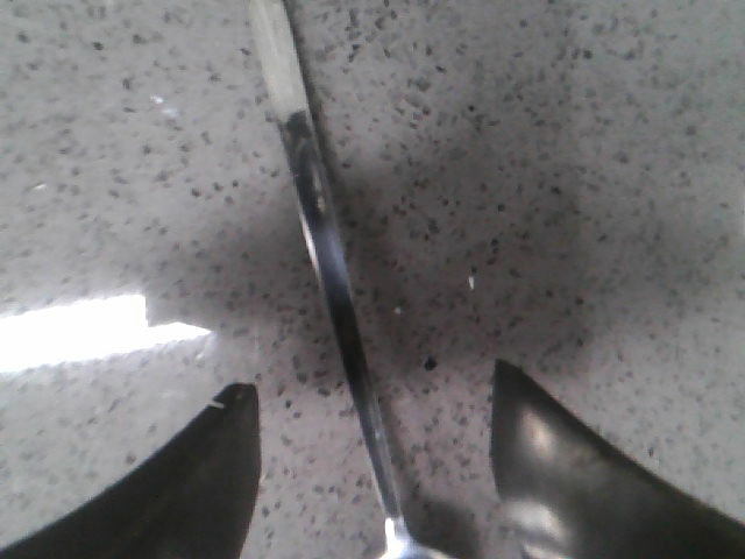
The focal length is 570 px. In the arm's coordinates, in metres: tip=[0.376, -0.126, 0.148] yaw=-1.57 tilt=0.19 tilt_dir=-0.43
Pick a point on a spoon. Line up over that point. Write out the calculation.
Spoon: at (270, 34)
Where the gripper would land: (370, 359)
Gap right in the image: about -0.021 m
Gap up in the image: about 0.082 m
Image right, in the arm's axes = (cos(yaw), sin(yaw)) = (cos(-1.57), sin(-1.57)) = (0.001, -1.000)
Image up, in the arm's axes = (-sin(yaw), cos(yaw)) = (1.000, 0.001)
Move = gap right * image right + gap up * image up = -0.021 * (0.001, -1.000) + 0.082 * (1.000, 0.001) = (0.082, 0.021) m
New position = tip + move = (0.376, -0.126) + (0.082, 0.021) = (0.458, -0.105) m
Length of the move = sqrt(0.082^2 + 0.021^2) = 0.085 m
Lined up already (within 0.02 m)? 0.085 >= 0.02, so no
